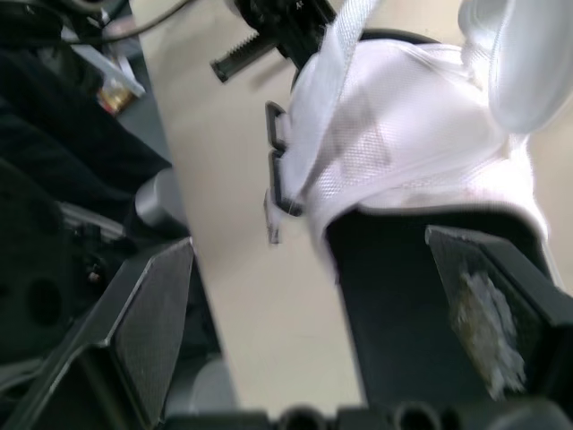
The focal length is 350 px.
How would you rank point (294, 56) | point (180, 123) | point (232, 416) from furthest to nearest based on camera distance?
1. point (180, 123)
2. point (294, 56)
3. point (232, 416)

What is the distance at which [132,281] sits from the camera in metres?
0.07

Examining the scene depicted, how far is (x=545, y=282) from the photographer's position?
0.222ft

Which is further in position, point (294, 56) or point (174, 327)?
point (294, 56)

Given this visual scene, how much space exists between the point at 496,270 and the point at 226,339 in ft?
0.75

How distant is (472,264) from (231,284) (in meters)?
0.21

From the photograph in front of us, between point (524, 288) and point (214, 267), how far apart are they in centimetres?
24.1

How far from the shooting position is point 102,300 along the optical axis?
0.222 ft

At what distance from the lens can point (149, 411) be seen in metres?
0.07

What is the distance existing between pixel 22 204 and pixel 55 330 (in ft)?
0.28

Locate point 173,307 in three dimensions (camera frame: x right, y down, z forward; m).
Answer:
(-0.028, 0.023, 0.086)

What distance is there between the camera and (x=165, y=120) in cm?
33.9

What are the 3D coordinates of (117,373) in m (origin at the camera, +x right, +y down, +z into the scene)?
(-0.031, 0.028, 0.062)

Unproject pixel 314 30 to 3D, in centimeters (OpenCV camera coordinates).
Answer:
(1.5, -10.5, 19.6)

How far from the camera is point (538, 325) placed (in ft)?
0.20

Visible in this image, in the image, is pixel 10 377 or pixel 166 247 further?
pixel 10 377

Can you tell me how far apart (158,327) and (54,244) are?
0.684 ft

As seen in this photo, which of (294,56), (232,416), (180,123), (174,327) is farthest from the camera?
(180,123)

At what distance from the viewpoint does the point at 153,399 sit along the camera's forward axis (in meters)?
0.07

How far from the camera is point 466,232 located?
91 millimetres

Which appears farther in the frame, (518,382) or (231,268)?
(231,268)

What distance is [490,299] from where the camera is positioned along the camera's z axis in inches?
2.88

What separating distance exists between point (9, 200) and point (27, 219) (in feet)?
0.05
